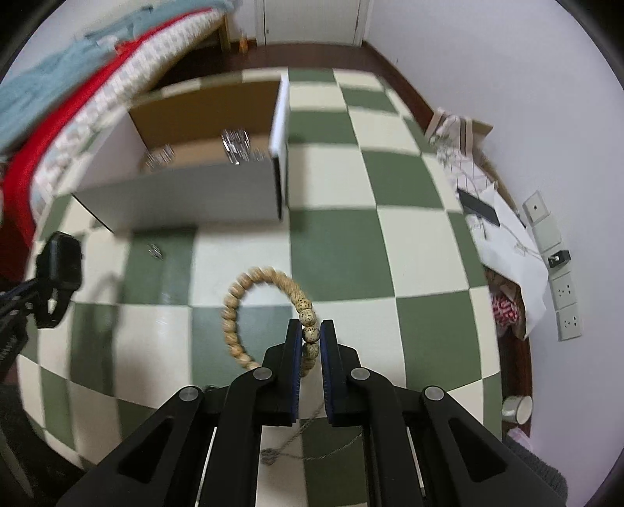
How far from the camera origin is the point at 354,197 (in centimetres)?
19.9

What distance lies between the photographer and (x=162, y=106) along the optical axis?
0.17 m

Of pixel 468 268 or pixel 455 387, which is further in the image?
pixel 468 268

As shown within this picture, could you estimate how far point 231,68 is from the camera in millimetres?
1138

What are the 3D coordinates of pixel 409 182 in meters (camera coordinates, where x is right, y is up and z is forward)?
(0.097, 0.081, 0.212)

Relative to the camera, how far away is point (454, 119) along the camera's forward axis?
49.8 cm

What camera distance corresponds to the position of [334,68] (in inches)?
45.83

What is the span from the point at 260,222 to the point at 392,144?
173mm

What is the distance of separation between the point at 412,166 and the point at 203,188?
0.662ft

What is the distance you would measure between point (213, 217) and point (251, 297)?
0.07 m

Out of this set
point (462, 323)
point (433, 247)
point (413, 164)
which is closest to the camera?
point (462, 323)

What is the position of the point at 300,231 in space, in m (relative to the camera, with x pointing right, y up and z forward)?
(-0.007, 0.025, 0.184)

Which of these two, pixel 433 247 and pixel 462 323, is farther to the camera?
pixel 433 247

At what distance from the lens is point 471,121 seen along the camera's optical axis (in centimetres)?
50.2

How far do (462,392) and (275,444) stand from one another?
5.64 inches

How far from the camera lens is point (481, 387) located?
0.14m

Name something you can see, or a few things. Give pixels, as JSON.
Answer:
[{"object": "wooden bead bracelet", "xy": [233, 306]}, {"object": "thin chain", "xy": [268, 456]}, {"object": "watch", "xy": [58, 269]}]

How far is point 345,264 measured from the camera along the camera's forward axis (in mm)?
175
